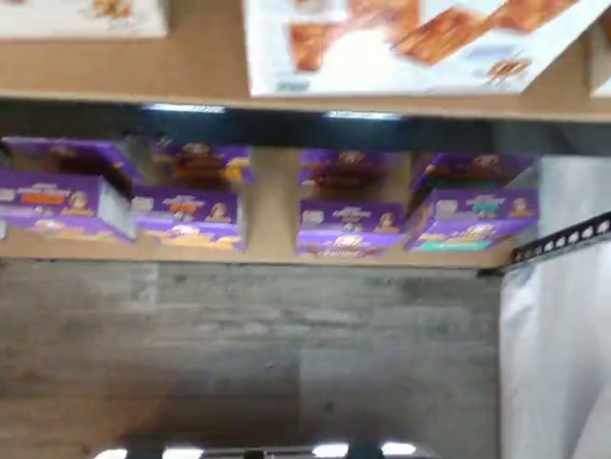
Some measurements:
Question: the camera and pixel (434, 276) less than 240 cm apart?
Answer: yes

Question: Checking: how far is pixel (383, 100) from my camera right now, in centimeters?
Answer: 30.2 cm

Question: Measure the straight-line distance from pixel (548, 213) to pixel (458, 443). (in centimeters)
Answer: 42.5 cm

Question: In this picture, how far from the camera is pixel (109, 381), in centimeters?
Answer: 99.0 cm

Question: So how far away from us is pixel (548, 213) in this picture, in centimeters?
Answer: 101.1 cm

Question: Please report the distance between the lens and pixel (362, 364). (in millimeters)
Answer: 1008 mm

